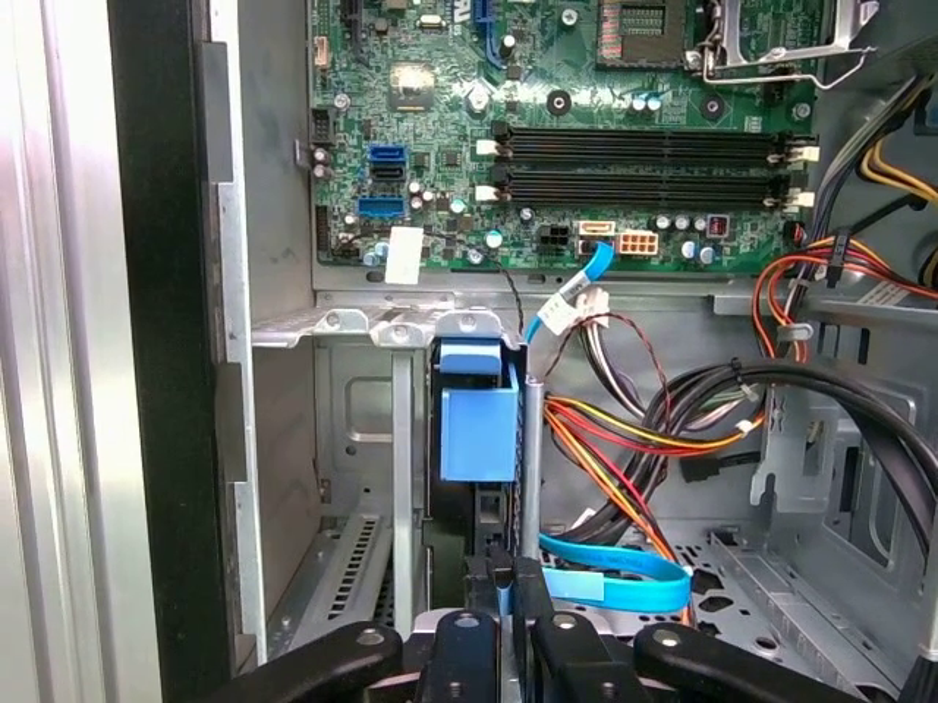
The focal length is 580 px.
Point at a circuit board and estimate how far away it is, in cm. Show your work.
Position in the image: (418, 84)
Edge pixels: (312, 136), (770, 136)
Apparent span = 770 - 312 = 458 px
True span ~ 21.8 cm
Depth = focal length * true span / apparent span = 580 * 21.8 / 458 = 27.6 cm
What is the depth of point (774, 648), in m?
0.233
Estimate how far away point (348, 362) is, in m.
0.313
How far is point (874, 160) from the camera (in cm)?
25.7
